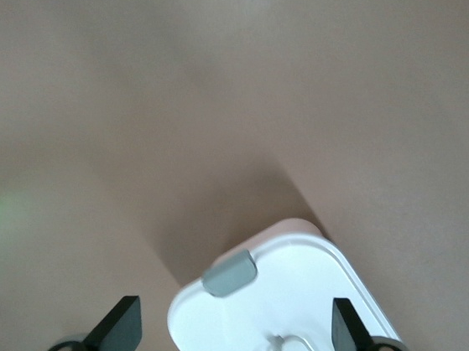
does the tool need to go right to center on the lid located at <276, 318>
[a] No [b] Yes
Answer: b
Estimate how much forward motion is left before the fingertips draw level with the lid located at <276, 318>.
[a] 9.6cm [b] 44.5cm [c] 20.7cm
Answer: c
